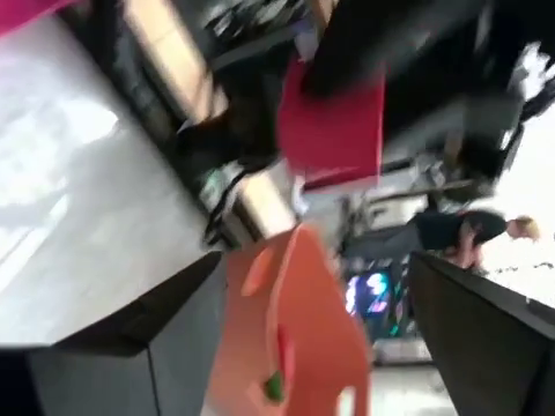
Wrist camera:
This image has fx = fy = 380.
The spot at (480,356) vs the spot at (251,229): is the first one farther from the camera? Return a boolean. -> False
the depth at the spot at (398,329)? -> 118.1 in.
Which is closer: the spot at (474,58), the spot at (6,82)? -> The spot at (474,58).
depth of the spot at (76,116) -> 12.9 in.
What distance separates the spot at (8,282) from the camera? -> 9.8 in.
